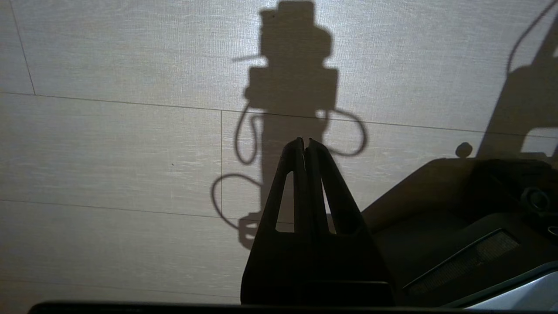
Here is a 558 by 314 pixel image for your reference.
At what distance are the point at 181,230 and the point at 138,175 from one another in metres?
0.128

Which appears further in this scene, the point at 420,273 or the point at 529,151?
the point at 529,151

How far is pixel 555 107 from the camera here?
0.419m

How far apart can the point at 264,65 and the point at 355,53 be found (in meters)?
0.130

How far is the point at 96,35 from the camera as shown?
394 mm

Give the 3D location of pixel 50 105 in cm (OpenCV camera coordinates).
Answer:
(-35.7, -8.5, 43.7)

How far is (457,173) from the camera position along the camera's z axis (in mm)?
465

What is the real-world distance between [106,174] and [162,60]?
0.735ft

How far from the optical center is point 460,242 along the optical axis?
0.305m

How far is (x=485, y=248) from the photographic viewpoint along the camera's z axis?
0.921 ft

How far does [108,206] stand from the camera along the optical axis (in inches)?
20.02

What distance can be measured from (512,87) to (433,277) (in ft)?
1.020

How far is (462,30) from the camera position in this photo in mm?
382

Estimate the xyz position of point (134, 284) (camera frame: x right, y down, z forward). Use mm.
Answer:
(-301, 261, 587)

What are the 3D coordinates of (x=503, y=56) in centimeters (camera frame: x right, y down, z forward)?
(31.6, -14.5, 39.3)

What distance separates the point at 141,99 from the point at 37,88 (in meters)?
0.160

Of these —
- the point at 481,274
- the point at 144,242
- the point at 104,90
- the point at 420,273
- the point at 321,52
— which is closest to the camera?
the point at 481,274

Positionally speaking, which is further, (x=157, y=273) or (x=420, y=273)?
(x=157, y=273)

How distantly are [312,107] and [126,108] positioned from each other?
28.6 cm

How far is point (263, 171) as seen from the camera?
471mm

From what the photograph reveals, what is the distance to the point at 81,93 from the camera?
42.7 centimetres

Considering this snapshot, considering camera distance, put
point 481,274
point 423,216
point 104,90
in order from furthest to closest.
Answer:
point 423,216 → point 104,90 → point 481,274

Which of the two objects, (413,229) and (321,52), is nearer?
(321,52)
